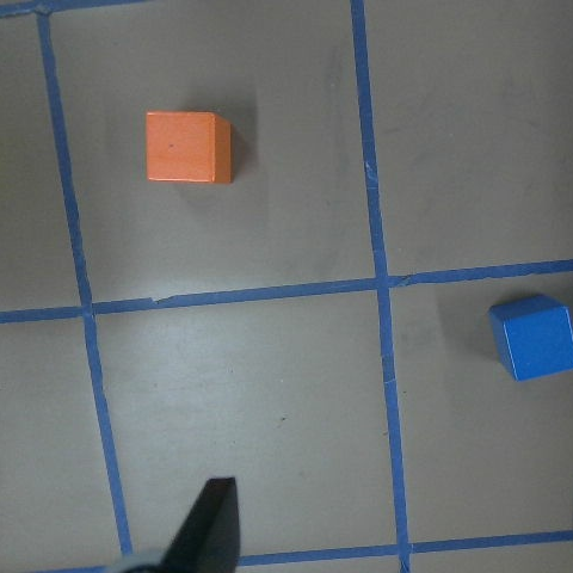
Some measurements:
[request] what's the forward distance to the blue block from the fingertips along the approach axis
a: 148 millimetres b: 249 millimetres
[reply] b
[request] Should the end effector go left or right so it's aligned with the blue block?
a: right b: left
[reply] a
